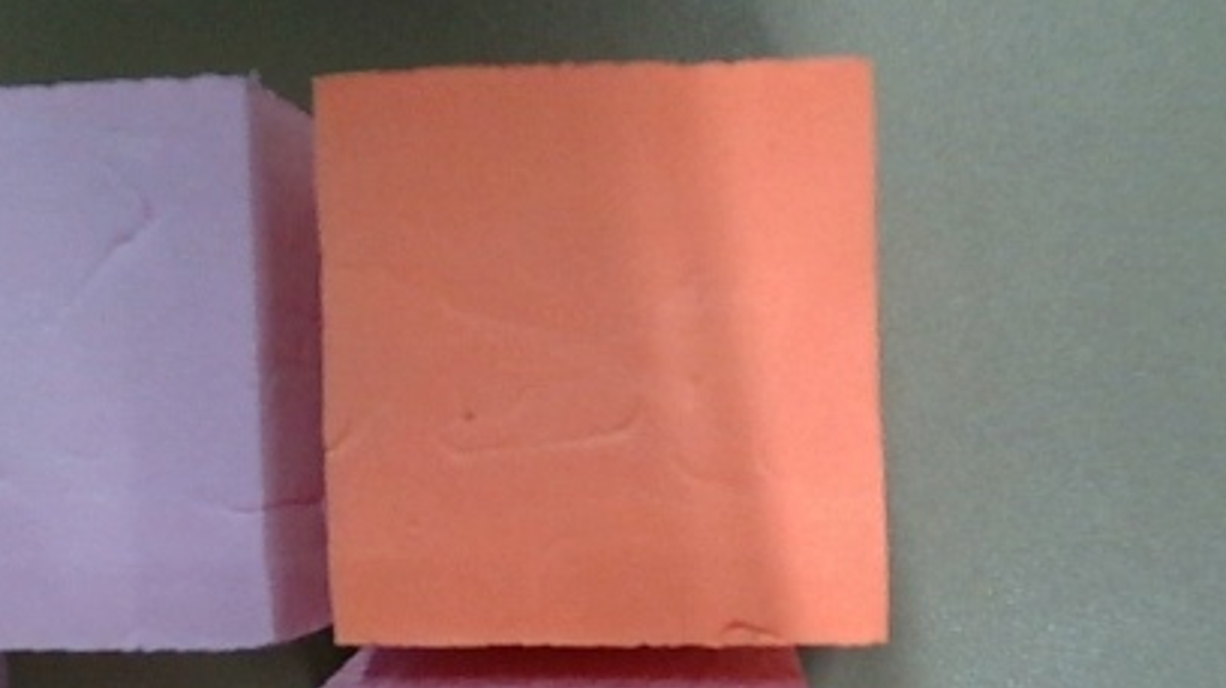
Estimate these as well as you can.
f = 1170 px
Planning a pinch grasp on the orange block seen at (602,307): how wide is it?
5.7 centimetres
